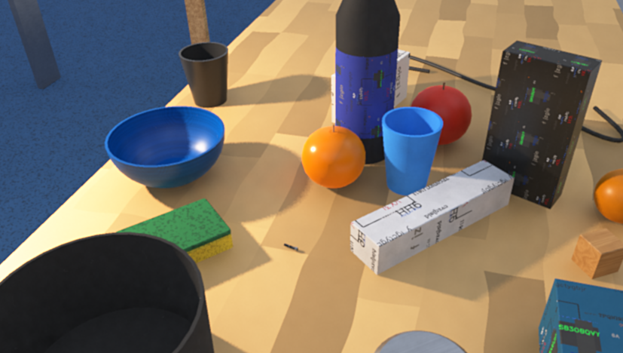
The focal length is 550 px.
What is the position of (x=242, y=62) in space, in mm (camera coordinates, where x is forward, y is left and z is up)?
(998, 127, 208)

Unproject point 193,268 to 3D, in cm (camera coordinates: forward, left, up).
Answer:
(43.9, 9.4, -7.4)

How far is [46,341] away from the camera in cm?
48.4

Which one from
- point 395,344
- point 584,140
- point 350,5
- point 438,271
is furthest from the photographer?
point 584,140

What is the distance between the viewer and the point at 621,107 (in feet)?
2.716

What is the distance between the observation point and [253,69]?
0.972 m

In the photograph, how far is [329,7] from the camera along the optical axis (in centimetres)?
123.4

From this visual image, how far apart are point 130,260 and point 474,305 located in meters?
0.323

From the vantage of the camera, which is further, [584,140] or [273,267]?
[584,140]

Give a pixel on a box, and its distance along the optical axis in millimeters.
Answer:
(429, 216), 569 millimeters

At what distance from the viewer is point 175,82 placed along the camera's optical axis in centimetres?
279.4

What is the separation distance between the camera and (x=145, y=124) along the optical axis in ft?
2.407

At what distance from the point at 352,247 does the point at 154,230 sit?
0.211 m

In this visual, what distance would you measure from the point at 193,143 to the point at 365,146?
23.5 centimetres

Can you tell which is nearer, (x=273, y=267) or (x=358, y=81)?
(x=273, y=267)

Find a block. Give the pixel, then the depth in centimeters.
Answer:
(599,253), 52.7 centimeters

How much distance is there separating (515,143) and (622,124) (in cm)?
27.1

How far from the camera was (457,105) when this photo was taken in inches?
27.85

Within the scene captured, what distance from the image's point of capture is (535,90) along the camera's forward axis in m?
0.580

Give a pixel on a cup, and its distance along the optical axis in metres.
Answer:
(206, 72), 0.814 metres
